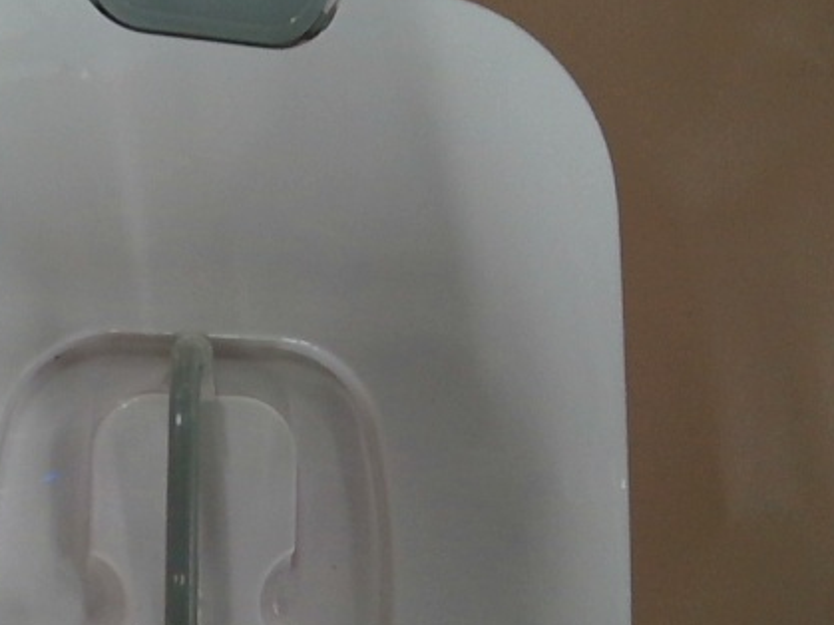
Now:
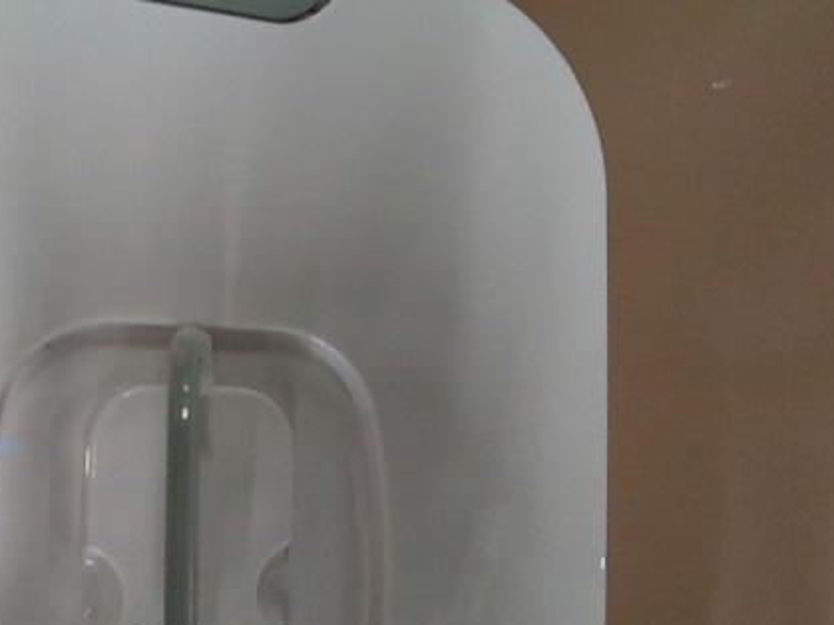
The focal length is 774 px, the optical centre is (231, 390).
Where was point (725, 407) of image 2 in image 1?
[693, 250]
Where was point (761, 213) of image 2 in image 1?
[688, 59]
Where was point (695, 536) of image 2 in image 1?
[690, 377]
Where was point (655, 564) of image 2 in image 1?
[657, 410]
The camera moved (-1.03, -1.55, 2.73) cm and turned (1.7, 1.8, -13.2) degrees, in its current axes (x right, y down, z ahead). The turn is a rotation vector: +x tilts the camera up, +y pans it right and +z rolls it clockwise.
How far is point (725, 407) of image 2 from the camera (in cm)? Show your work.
Match in image 1: (693, 250)
Lens distortion: small
Without the rotation = (693, 250) rotated by (-1.7, -1.8, 13.2) degrees = (676, 380)
Disparity in x = 676 − 725 = -49 px
Pixels from centre = 676 − 231 = 445 px
Depth = (focal length × move right − pixels from centre × move ahead) / disparity = (774 × (-1.03) − 445 × 2.73) / (-49) = (-797.22 − 1214.85) / (-49) = -2012.07 / (-49) = 41.1 cm
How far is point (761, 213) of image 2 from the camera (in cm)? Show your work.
Match in image 1: (688, 59)
Lens distortion: small
Without the rotation = (688, 59) rotated by (-1.7, -1.8, 13.2) degrees = (710, 198)
Disparity in x = 710 − 761 = -51 px
Pixels from centre = 710 − 231 = 479 px
Depth = (focal length × move right − pixels from centre × move ahead) / disparity = (774 × (-1.03) − 479 × 2.73) / (-51) = (-797.22 − 1307.67) / (-51) = -2104.89 / (-51) = 41.3 cm
